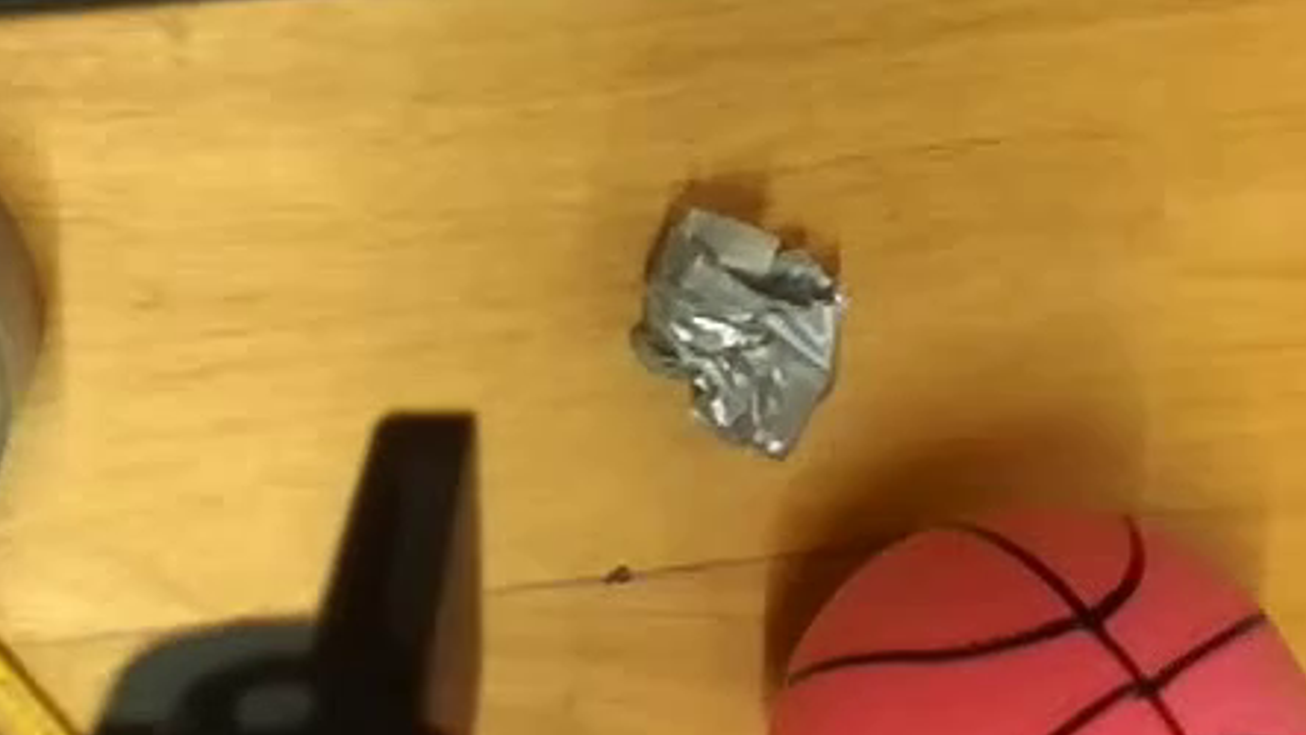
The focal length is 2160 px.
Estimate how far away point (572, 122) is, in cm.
47.1
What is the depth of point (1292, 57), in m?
0.484
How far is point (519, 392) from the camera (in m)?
0.482
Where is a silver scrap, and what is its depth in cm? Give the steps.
Position in the image: (745, 301)
Opposite edges: (644, 284), (831, 377)
Size in the image = √((831 − 644)² + (377 − 284)²) = 209 px
Real size ≈ 4.6 cm
Distance = focal length × real size ÷ size in the image = 2160 × 4.6 ÷ 209 = 47.5 cm
